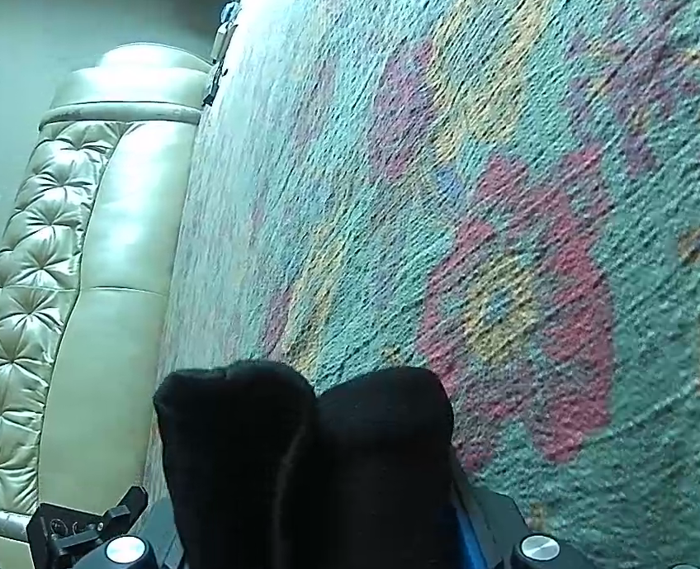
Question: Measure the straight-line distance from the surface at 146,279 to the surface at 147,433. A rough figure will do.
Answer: 409mm

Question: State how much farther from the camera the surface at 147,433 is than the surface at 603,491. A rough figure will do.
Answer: 1017mm

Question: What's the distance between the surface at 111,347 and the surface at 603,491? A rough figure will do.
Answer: 1270mm

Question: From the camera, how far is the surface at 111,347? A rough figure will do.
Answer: 1165mm

